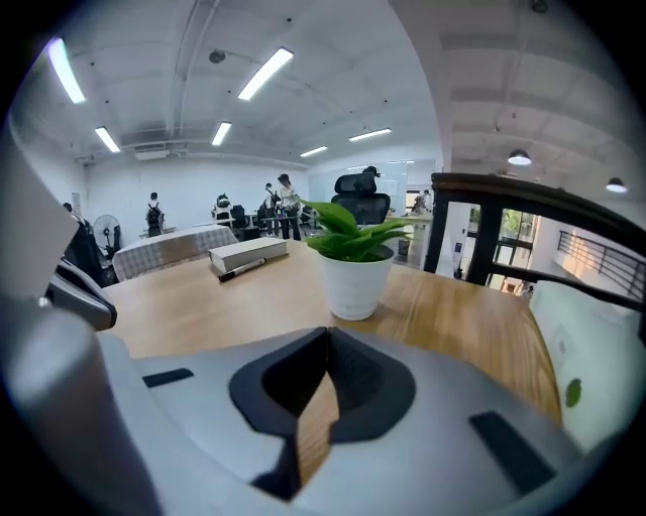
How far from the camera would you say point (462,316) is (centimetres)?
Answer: ~18.5 centimetres
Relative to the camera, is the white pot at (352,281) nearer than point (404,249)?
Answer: yes
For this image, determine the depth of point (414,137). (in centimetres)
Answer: ~341.5 centimetres
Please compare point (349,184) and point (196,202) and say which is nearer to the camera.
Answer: point (349,184)
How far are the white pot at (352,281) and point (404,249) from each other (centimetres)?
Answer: ~287.0 centimetres
